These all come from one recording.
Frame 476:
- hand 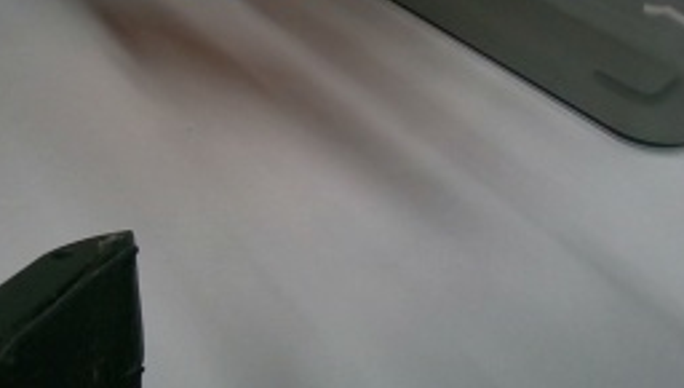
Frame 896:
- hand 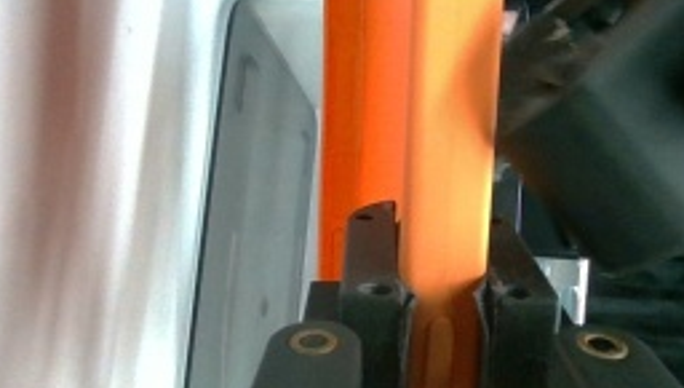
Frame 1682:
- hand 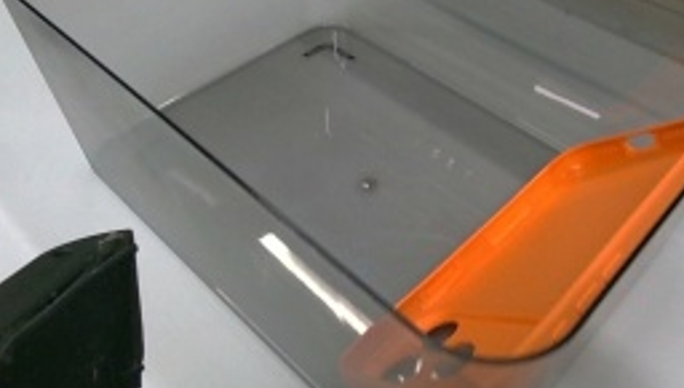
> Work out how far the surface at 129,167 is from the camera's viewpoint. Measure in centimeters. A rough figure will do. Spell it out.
Twenty-two centimetres
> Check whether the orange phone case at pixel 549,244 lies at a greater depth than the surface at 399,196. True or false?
False
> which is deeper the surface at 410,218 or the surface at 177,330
The surface at 410,218
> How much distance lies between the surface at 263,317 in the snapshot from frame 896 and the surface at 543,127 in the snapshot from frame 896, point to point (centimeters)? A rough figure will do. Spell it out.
Twenty-two centimetres
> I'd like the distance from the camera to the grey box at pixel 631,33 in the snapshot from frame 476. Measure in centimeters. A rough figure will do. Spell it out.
Twenty centimetres
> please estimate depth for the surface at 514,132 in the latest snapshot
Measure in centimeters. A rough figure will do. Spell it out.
Twenty-nine centimetres
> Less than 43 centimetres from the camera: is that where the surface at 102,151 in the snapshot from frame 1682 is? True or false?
True
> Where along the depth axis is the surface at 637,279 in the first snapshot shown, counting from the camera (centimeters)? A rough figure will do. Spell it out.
Fifteen centimetres
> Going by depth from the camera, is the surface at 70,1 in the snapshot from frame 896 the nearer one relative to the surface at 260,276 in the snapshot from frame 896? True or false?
True
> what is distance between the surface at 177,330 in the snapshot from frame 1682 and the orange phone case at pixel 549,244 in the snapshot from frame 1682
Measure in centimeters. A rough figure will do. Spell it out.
Fourteen centimetres
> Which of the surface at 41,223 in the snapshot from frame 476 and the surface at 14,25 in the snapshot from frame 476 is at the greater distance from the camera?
The surface at 14,25 in the snapshot from frame 476
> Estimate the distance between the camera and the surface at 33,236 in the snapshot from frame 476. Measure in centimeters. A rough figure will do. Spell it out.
Eighteen centimetres
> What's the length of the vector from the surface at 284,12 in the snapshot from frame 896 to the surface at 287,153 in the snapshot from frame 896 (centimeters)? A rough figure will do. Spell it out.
Seven centimetres
